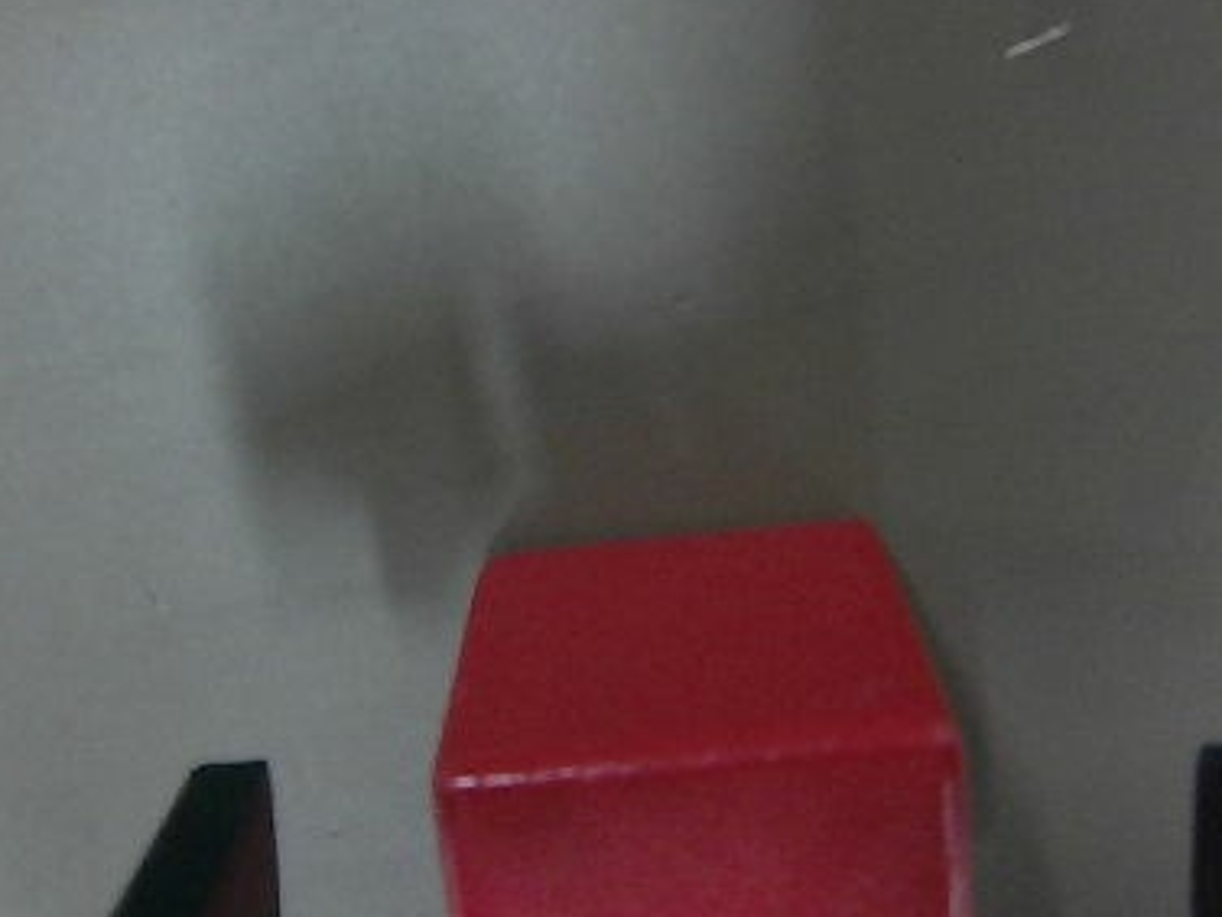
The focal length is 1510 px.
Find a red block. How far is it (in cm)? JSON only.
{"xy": [703, 775], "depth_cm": 13.9}
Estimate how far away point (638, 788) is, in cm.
13.9
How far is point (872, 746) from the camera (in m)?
0.14
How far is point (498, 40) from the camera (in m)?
0.17
